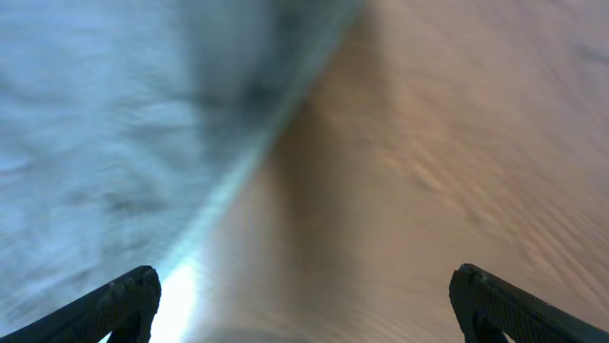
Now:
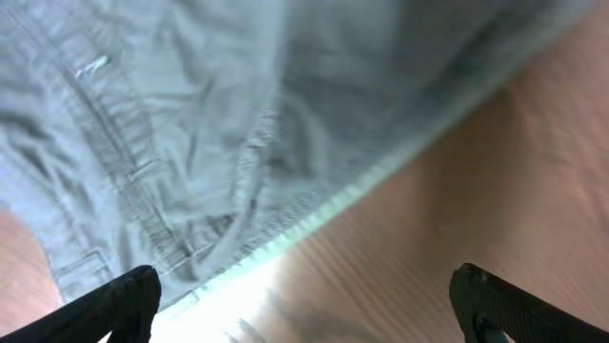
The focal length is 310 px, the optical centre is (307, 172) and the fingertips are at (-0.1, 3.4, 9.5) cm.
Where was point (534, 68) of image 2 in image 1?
[323, 81]
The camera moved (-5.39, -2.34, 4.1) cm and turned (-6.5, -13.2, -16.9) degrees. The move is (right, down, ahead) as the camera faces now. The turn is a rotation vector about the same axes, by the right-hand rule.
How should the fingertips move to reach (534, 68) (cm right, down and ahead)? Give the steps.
In image 1: (323, 81)
Lens distortion: small
With the camera's turn undone = (323, 81) rotated by (6.5, 13.2, 16.9) degrees = (432, 57)
Shift in x = 432 - 534 = -102 px
Pixels from centre = 432 - 307 = 125 px
Depth = (focal length * move right - pixels from centre * move ahead) / shift = (310 * (-5.39) - 125 * 4.1) / (-102) = (-1670.9 - 512.5) / (-102) = -2183.4 / (-102) = 21.4 cm
Right of the camera: about 15.8 cm
Down from the camera: about -7.3 cm
Offset = (right, down, depth) - fingertips = (15.8, -7.3, 21.4) - (-0.1, 3.4, 9.5) = (15.9, -10.7, 11.9) cm
Would closing now pinch that exact spot? no
